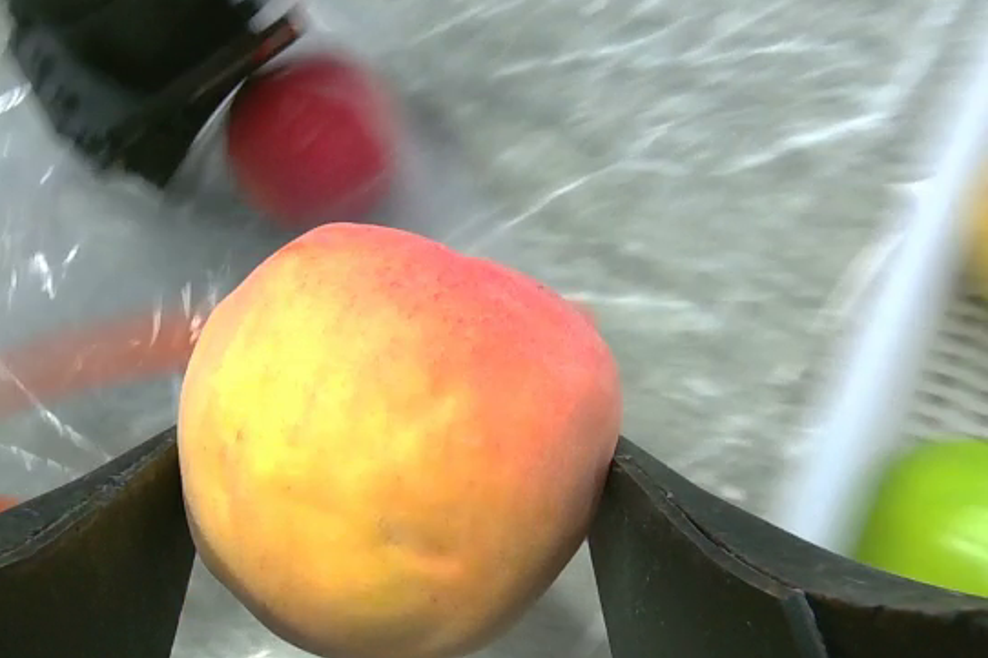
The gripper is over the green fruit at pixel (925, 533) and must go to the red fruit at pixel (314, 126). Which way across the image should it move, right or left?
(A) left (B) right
(A)
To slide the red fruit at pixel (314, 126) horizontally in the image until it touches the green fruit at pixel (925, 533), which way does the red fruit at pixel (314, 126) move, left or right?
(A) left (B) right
(B)
